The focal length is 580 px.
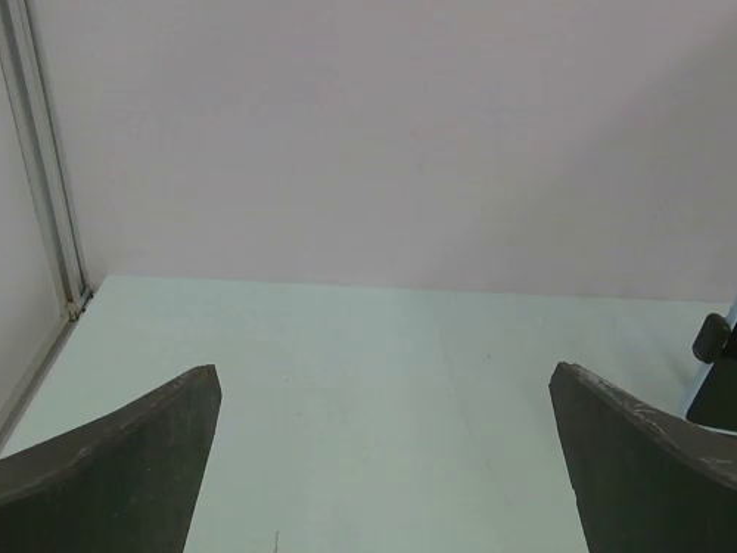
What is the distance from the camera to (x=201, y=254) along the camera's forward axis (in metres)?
0.746

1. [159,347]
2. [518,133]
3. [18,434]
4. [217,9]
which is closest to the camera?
[18,434]

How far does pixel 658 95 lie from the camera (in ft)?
2.185

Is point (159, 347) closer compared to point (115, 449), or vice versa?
point (115, 449)

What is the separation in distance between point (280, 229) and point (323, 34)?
0.237 meters

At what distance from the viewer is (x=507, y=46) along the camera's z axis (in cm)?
62.9

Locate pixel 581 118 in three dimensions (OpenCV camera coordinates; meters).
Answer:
(0.253, -0.187, 0.678)

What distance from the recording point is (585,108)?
0.671 meters

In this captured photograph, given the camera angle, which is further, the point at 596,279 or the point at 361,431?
the point at 596,279

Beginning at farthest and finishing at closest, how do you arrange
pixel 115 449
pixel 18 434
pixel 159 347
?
1. pixel 159 347
2. pixel 18 434
3. pixel 115 449

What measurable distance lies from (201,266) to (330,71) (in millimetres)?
299

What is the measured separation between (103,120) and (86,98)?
27mm

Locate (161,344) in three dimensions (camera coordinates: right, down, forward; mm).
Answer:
(-228, 75, 641)

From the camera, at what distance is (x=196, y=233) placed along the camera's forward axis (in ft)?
2.397

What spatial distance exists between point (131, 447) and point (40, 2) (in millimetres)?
635

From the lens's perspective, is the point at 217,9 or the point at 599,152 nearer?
the point at 217,9

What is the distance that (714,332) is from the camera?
432 mm

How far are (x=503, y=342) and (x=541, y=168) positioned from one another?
220mm

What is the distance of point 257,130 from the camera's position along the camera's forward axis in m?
0.665

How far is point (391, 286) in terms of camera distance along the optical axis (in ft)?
2.583

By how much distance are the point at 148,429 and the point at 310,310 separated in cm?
61.2

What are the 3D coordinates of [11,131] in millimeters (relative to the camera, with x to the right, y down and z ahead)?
(-369, -149, 611)

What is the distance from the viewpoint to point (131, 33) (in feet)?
1.983
